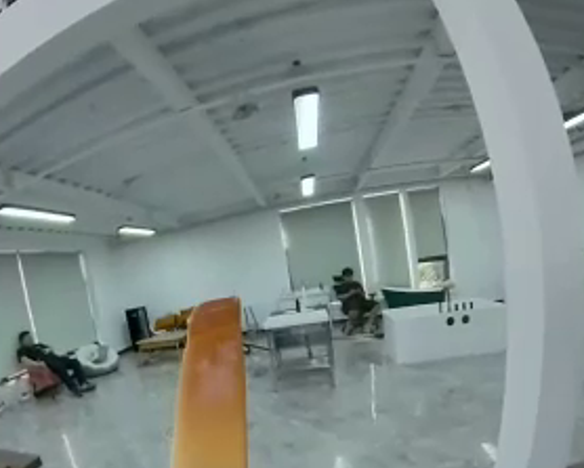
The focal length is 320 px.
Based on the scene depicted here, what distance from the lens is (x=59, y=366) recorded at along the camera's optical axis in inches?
141.49

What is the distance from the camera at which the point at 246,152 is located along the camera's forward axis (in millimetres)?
3974

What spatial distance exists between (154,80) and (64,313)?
5039 mm

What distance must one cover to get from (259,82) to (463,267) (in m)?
5.804

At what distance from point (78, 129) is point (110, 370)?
14.164 ft

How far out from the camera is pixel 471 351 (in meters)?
3.707

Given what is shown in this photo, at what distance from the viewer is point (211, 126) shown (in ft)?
9.574

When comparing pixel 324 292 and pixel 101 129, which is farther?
pixel 324 292

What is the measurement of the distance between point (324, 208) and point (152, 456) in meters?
5.534

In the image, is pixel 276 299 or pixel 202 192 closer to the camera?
pixel 202 192

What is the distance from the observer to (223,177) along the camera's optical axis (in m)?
4.595

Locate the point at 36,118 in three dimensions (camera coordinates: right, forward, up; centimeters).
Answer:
(-182.9, 196.6, 102.1)

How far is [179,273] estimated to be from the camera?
6.405 meters

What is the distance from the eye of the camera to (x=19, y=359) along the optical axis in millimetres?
3401

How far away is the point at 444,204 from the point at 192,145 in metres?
5.360

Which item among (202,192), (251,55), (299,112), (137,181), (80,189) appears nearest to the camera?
(251,55)

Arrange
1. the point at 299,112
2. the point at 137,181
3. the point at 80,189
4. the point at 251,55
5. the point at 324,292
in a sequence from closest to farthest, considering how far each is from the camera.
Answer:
the point at 251,55, the point at 299,112, the point at 80,189, the point at 137,181, the point at 324,292

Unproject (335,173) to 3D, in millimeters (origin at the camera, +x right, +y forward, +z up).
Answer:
(721, 5589, 1016)

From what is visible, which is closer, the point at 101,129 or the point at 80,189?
the point at 101,129

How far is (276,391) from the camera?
3300 mm

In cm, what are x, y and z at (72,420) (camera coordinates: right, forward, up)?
(-251.0, 262.8, -208.5)

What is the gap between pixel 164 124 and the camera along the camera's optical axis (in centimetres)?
279.9

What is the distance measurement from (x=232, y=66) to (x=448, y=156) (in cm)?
447.5
